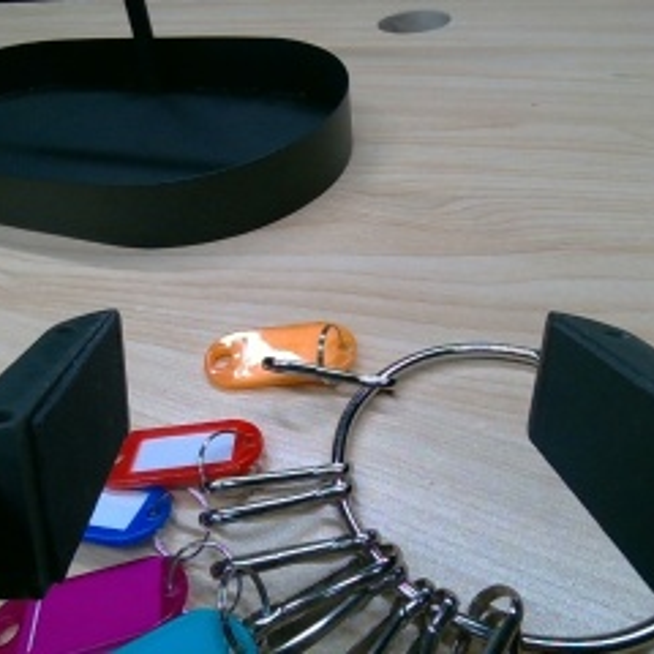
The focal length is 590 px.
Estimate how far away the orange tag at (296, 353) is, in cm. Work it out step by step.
Actual span ≈ 4.7 cm
Edge pixels: (205, 362), (354, 348)
Span in pixels = √((354 - 205)² + (362 - 348)²) = 150 px
Distance from the camera = focal length × actual span / span in pixels = 590 × 4.7 / 150 = 18.5 cm
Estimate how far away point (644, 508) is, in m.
0.075
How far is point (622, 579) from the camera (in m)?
0.127
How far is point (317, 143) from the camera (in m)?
0.243
